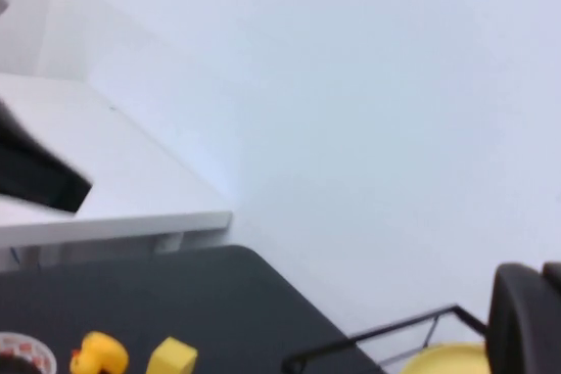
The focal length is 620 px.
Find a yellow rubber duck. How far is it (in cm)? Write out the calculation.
Position in the image: (101, 354)
Opposite edges: (73, 353), (127, 353)
Apparent span = 127 - 73 = 54 px
True span ≈ 5.0 cm
Distance from the camera = focal length × true span / apparent span = 620 × 5.0 / 54 = 57.4 cm
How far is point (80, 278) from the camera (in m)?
0.709
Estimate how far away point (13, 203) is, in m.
0.815
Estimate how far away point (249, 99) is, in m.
0.998
